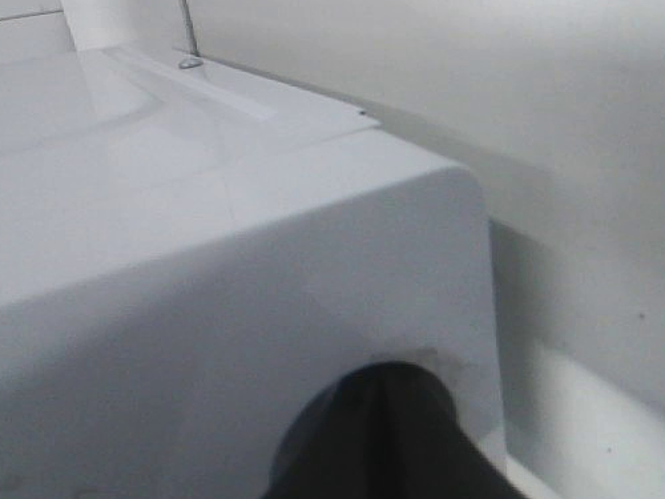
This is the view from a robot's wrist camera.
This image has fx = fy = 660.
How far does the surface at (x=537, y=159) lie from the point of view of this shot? 116 millimeters
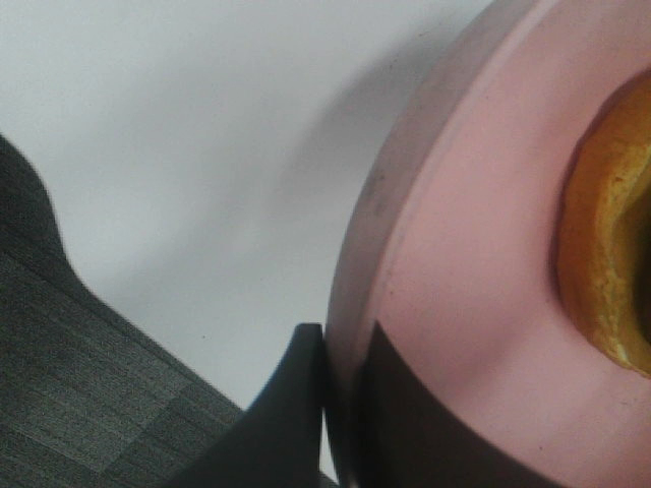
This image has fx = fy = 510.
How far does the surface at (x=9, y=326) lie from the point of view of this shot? 959 millimeters
